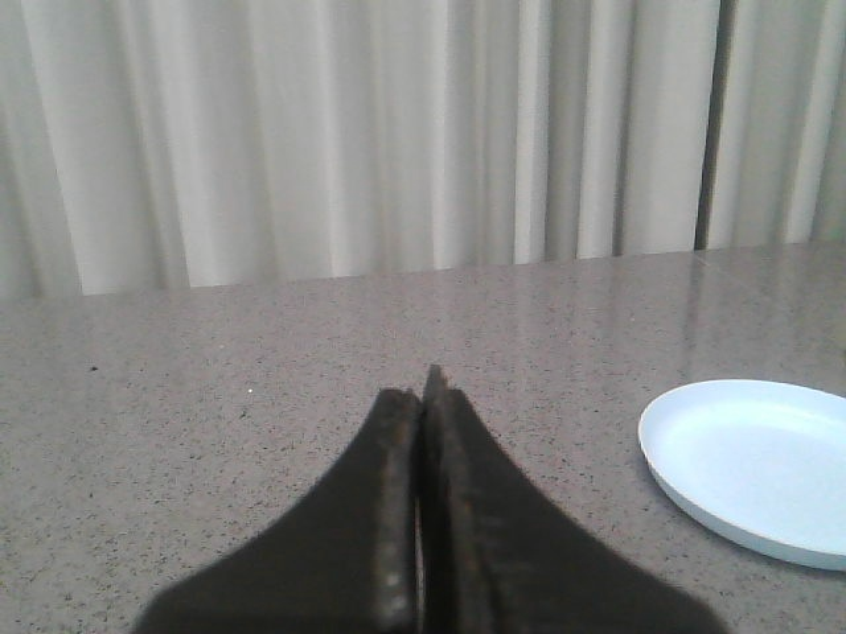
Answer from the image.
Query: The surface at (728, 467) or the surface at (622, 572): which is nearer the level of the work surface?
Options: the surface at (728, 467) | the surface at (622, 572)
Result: the surface at (728, 467)
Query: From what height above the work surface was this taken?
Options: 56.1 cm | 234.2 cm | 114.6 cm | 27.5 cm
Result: 27.5 cm
